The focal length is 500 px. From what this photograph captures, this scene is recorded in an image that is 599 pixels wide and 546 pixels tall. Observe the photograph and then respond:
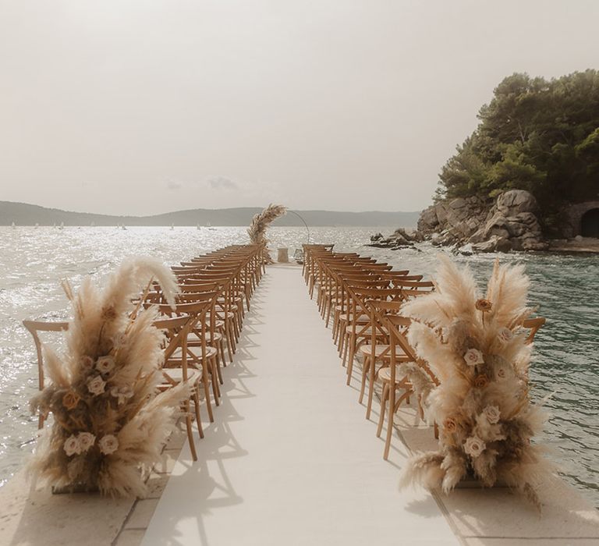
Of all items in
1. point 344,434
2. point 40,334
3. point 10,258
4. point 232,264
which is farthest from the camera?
point 10,258

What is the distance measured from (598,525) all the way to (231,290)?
5571 mm

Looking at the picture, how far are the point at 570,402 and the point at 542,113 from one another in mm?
51222

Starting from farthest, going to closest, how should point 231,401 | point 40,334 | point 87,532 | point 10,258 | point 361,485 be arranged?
point 10,258, point 40,334, point 231,401, point 361,485, point 87,532

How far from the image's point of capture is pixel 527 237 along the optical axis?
148 ft

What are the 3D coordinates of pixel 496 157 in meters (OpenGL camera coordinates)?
(22.16, 13.04, -56.03)

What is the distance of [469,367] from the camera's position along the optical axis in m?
2.87

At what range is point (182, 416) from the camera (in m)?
4.14

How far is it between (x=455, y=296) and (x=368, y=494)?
1.28 metres

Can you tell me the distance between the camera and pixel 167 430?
9.53 feet

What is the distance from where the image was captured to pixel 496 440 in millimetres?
2848

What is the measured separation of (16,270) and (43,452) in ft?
156

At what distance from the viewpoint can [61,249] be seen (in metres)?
79.7

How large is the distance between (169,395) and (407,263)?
127 feet

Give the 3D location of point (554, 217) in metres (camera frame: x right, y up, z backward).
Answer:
(25.18, 5.51, -49.22)

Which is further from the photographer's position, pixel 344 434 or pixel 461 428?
pixel 344 434

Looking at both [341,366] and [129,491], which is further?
[341,366]

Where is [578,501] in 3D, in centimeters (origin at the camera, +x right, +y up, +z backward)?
(159, -131, -284)

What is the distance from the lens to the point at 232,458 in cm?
343

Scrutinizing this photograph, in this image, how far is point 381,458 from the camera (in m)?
3.44

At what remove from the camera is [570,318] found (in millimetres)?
14453

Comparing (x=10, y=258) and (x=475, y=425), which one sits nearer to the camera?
(x=475, y=425)

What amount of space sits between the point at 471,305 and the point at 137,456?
210 centimetres
